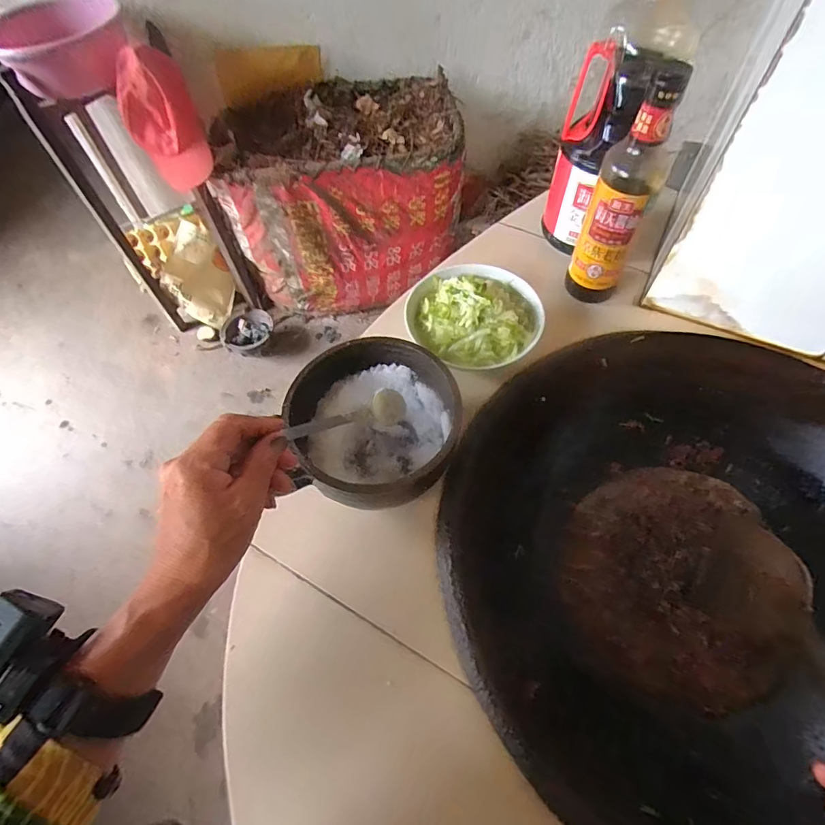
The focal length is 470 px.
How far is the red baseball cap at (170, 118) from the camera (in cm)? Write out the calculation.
Opposite edges: (130, 43), (191, 191)
Real span across the view ≈ 37.7 cm
Apparent span = sqrt((191 - 130)^2 + (191 - 43)^2) = 160 px
Distance from the camera = focal length * real span / apparent span = 470 * 37.7 / 160 = 110.7 cm
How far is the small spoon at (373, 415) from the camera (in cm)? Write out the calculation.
Opposite edges: (288, 441), (401, 395)
Real span across the view ≈ 10.5 cm
Apparent span = sqrt((401 - 288)^2 + (441 - 395)^2) = 122 px
Distance from the camera = focal length * real span / apparent span = 470 * 10.5 / 122 = 40.5 cm
